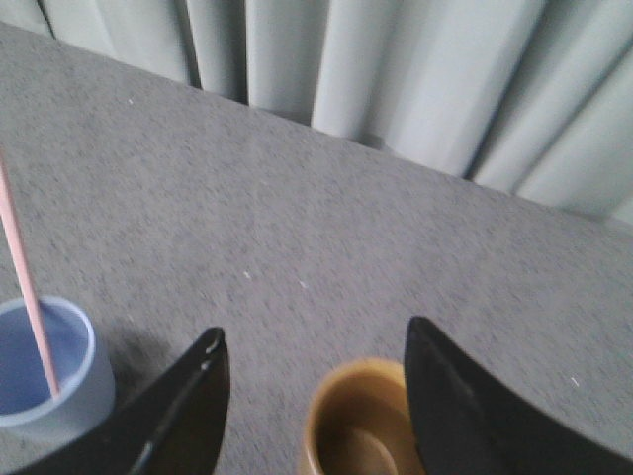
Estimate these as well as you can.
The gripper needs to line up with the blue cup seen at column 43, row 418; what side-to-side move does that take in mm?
left 150
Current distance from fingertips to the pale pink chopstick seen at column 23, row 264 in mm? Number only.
224
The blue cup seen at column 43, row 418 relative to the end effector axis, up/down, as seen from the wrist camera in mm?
down 119
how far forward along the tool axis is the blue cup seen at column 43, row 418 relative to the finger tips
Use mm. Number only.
113
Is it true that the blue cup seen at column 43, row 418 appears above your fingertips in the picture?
no
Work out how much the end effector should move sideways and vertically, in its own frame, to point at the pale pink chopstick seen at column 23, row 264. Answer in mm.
left 164, down 44
